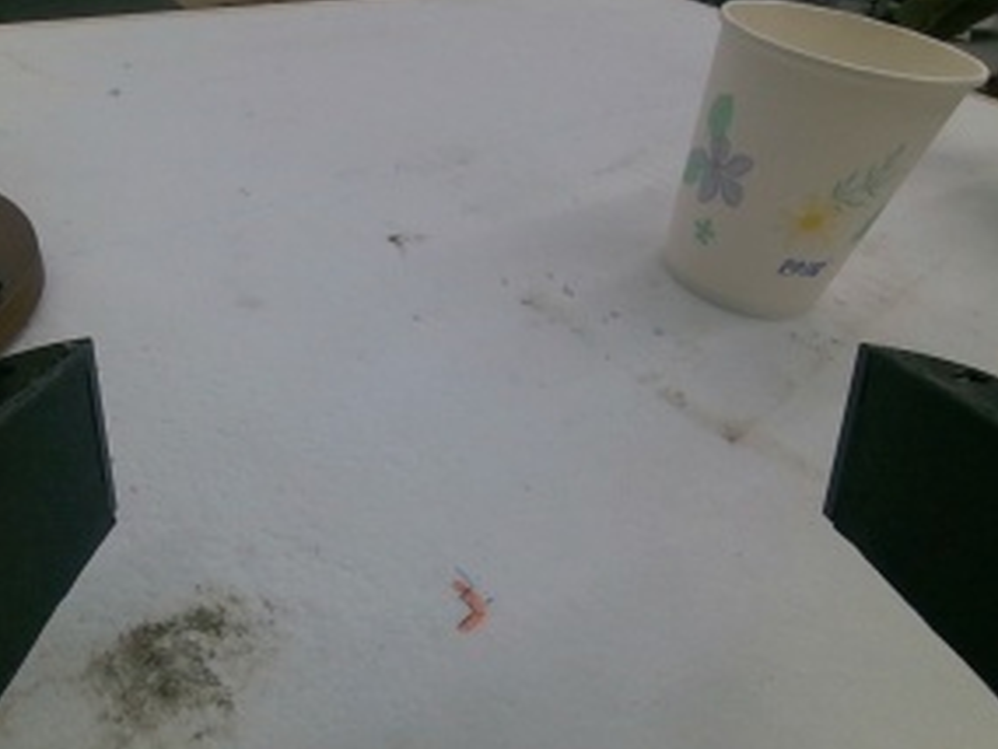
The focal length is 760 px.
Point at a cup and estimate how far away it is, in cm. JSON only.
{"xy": [835, 89], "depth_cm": 19.1}
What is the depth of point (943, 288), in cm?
27.7
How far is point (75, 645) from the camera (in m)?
0.126
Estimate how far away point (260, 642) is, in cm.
13.1
